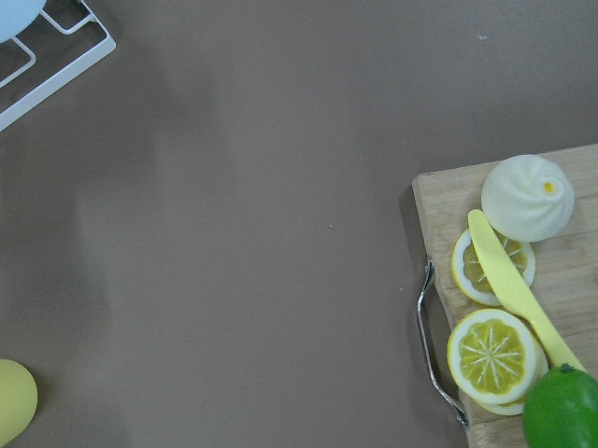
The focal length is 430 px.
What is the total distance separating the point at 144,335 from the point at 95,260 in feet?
0.22

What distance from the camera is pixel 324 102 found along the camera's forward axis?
1.133 ft

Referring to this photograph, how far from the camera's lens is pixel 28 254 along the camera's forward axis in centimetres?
32.5

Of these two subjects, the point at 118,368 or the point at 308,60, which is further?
the point at 308,60

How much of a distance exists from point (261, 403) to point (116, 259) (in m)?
0.15

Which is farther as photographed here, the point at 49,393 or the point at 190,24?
the point at 190,24

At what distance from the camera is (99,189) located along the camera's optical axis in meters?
0.33

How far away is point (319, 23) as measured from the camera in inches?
14.09

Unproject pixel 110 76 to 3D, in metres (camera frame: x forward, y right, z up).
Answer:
(0.351, -0.152, 0.122)

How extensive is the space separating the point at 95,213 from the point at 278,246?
0.14m

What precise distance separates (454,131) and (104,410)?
33.1cm

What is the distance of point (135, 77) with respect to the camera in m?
0.35

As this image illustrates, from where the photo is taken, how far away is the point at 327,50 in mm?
353

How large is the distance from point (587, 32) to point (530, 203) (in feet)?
0.62

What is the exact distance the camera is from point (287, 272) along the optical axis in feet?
1.05

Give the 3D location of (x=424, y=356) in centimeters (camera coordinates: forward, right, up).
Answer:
(30.9, 8.9, -9.2)

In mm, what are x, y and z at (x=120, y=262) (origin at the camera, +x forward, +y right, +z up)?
(323, -133, -27)

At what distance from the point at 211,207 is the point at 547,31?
12.15 inches

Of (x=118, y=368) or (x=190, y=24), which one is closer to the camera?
(x=118, y=368)

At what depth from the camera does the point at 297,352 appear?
311 mm

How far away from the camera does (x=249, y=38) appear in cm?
35.6
